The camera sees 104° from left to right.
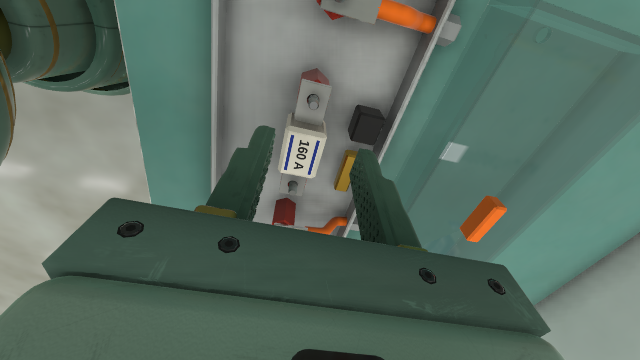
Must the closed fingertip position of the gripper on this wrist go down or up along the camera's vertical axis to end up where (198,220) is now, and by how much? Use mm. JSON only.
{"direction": "down", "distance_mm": 26}

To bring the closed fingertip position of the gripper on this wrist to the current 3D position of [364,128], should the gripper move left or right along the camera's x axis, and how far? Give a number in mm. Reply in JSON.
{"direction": "right", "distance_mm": 45}

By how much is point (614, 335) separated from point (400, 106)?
512 mm

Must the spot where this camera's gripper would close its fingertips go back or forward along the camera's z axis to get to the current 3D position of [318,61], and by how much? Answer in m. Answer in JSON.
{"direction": "forward", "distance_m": 0.073}

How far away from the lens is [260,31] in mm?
210

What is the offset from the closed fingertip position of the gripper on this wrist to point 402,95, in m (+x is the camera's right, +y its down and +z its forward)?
(0.078, -0.060, 0.078)

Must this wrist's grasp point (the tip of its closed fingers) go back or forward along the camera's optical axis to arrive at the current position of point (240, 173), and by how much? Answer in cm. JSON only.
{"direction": "back", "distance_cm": 5.2}

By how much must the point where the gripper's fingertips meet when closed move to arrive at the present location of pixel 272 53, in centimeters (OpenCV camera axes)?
(-3.8, -9.3, 6.8)

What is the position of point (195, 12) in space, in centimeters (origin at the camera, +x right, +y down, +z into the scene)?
(-10.1, -13.6, 20.5)

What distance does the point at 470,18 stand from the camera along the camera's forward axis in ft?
0.697

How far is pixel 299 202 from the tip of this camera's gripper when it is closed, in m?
0.177

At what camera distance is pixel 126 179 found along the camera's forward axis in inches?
49.89

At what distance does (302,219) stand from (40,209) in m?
1.814

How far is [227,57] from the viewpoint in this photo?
22.1cm

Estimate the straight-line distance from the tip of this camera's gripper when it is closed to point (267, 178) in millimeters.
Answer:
158

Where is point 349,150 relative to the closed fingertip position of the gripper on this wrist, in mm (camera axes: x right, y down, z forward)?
(35, -16, 123)

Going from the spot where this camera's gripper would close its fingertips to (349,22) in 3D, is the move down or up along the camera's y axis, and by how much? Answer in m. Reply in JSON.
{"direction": "up", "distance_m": 0.113}

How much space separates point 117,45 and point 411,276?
51.5cm

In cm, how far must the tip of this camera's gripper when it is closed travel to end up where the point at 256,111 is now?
12.6

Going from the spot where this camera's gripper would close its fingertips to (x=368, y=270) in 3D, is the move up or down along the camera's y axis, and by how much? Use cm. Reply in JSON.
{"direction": "down", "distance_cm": 3.9}
